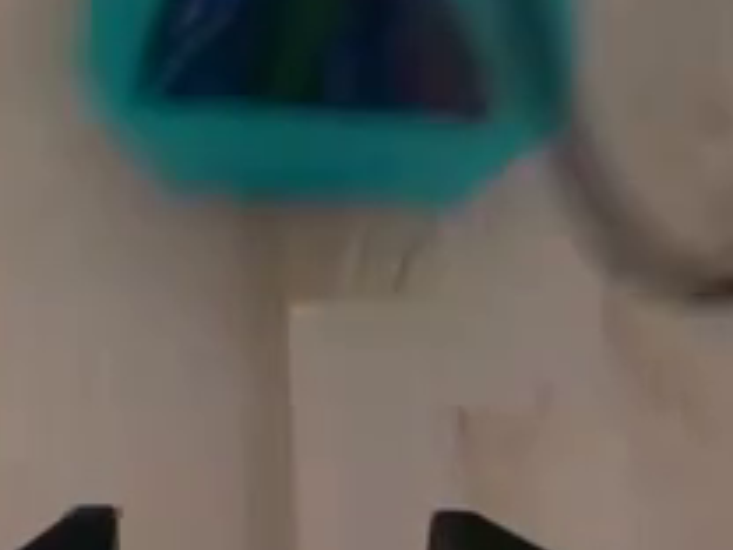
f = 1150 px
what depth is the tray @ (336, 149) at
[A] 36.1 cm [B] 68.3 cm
A
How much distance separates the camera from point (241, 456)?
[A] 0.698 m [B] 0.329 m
B
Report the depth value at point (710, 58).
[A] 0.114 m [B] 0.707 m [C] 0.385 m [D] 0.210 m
C
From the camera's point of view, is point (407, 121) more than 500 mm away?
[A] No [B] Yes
A
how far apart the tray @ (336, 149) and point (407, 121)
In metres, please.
0.024 m.
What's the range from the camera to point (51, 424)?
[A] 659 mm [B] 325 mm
B
